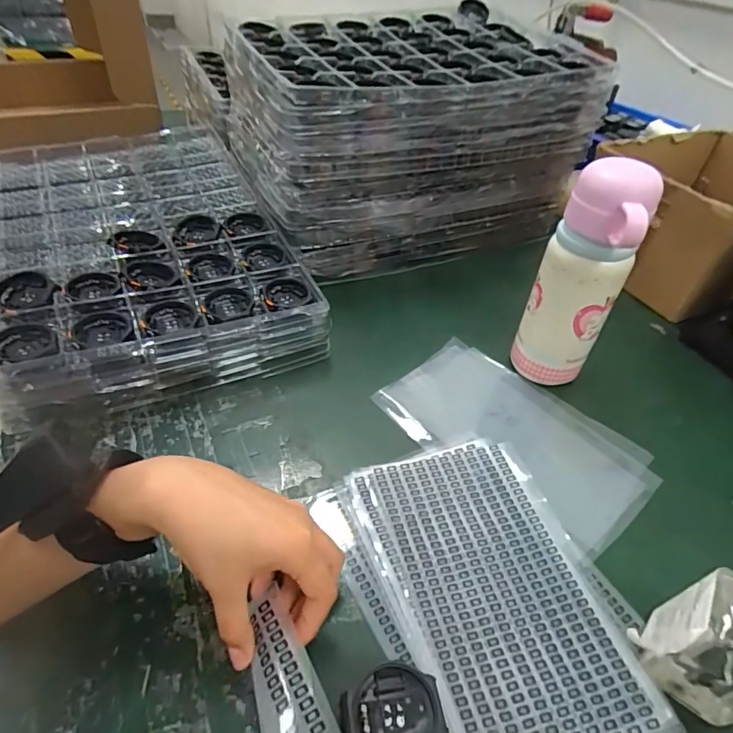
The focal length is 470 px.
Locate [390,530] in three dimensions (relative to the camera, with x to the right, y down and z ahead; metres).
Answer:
(0.019, 0.127, 0.365)

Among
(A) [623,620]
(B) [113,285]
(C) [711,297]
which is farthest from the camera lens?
(C) [711,297]

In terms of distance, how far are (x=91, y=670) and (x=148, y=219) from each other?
459 mm

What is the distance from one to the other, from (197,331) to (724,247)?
0.575 meters

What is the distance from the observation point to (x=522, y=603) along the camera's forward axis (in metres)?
0.334

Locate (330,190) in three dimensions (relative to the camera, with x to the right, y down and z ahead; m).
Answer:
(-0.042, -0.204, 0.553)

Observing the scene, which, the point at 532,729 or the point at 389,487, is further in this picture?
the point at 389,487

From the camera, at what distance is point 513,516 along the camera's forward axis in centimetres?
38.4

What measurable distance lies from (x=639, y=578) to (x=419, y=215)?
468mm

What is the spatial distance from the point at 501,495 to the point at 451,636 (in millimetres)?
124

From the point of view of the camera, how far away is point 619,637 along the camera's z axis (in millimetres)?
324

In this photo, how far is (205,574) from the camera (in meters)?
0.264

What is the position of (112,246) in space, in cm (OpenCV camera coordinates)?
(-27.3, -12.9, 50.8)

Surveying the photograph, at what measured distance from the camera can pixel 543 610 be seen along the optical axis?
332 millimetres

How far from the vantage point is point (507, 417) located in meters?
0.470

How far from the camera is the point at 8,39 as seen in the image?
1.406 metres

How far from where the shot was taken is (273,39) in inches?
25.17

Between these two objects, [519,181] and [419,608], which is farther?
[519,181]

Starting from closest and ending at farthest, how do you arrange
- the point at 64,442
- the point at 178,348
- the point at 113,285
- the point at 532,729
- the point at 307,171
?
the point at 64,442 < the point at 532,729 < the point at 178,348 < the point at 113,285 < the point at 307,171

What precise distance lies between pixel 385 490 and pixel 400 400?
0.362 feet

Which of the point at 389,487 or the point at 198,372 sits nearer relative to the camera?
the point at 389,487

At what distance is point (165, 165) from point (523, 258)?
1.749 feet

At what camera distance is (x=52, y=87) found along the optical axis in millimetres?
952
